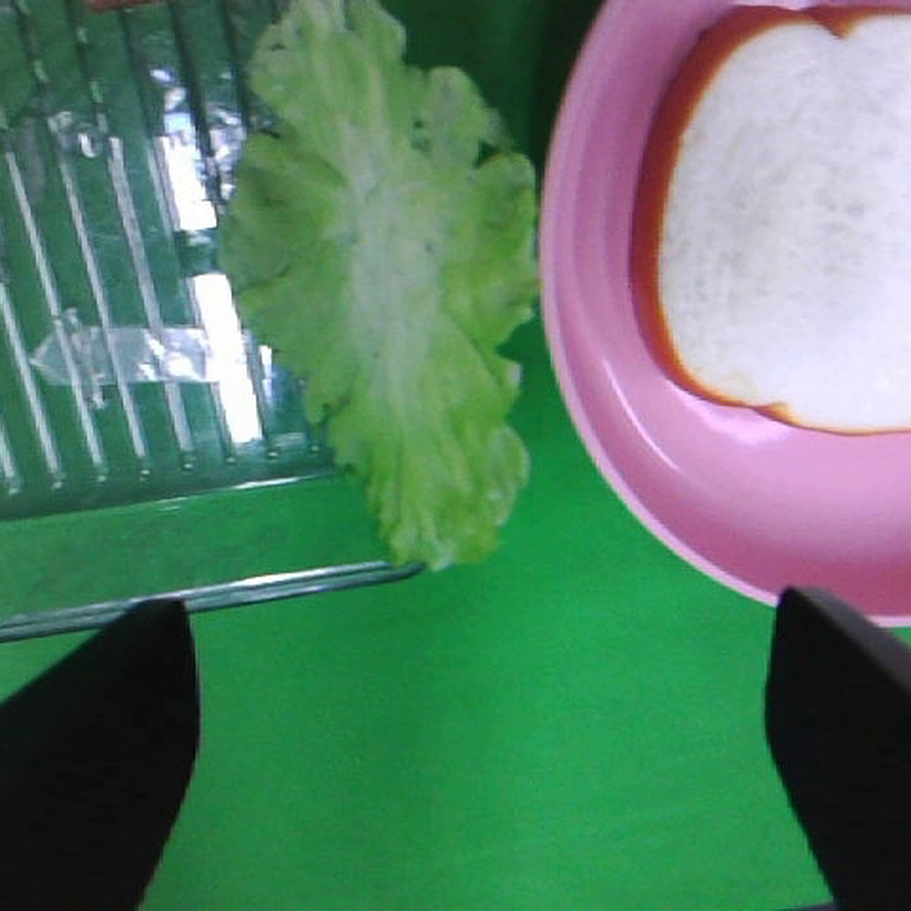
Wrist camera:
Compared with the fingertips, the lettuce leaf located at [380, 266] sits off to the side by 0.019 metres to the left.
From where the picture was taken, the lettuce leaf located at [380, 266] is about 0.187 metres away.
